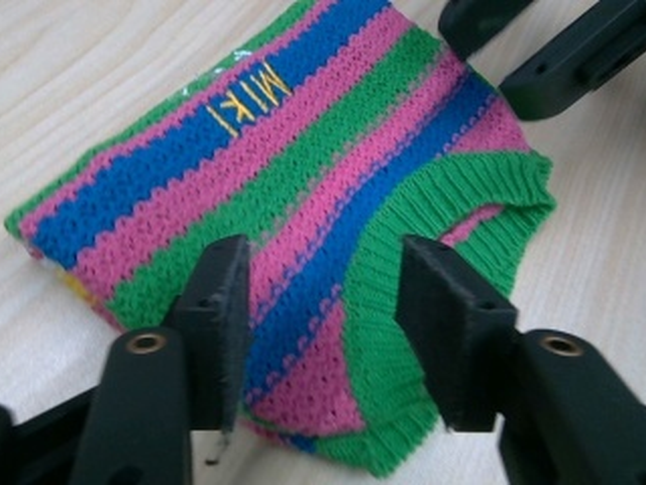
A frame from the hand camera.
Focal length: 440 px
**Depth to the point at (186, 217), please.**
About 4.9 in.

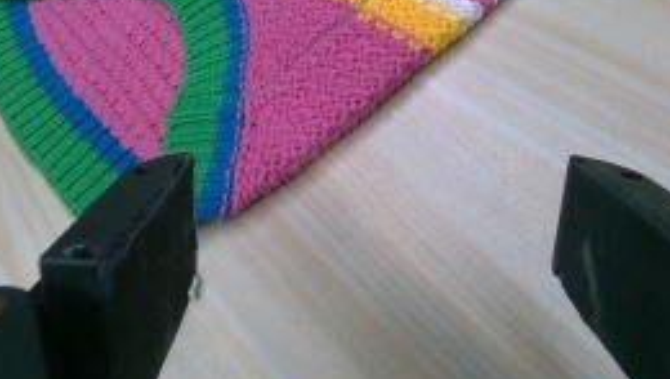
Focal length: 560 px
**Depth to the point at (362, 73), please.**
About 6.0 in.

